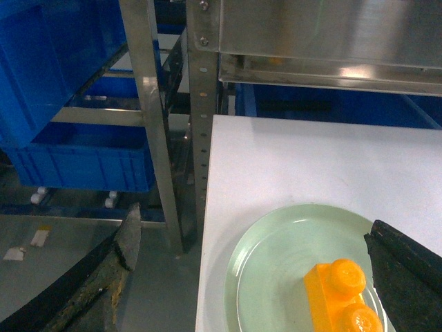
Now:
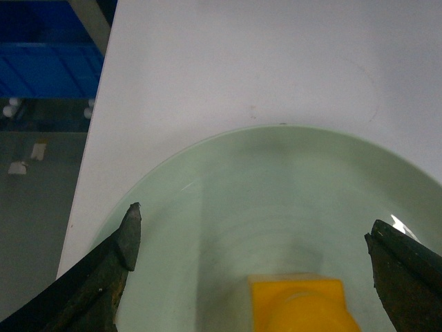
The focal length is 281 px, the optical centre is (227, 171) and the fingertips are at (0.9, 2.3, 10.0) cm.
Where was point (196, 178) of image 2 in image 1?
[271, 230]
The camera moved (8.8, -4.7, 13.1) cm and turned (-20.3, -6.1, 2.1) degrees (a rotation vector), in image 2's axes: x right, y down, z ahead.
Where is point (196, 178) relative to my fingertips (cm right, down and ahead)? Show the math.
Same point in image 1: (271, 230)
Lens distortion: small
Without the rotation = (271, 230) rotated by (20.3, 6.1, -2.1) degrees = (302, 127)
Parallax in x = 302 - 196 = 106 px
Pixels from centre = 302 - 227 = 75 px
Depth = (focal length * move right - pixels from centre * move ahead) / parallax = (281 * 8.8 - 75 * 13.1) / 106 = (2472.8 - 982.5) / 106 = 1490.3 / 106 = 14.1 cm
Right of the camera = (x - centre x) * depth / focal length = (196 - 227) * 14.1 / 281 = -1.6 cm
Down from the camera = (y - centre y) * depth / focal length = (178 - 171) * 14.1 / 281 = 0.4 cm
Offset = (right, down, depth) - fingertips = (-1.6, 0.4, 14.1) - (0.9, 2.3, 10.0) = (-2.5, -1.9, 4.1) cm
Is that point where the fingertips would close? no
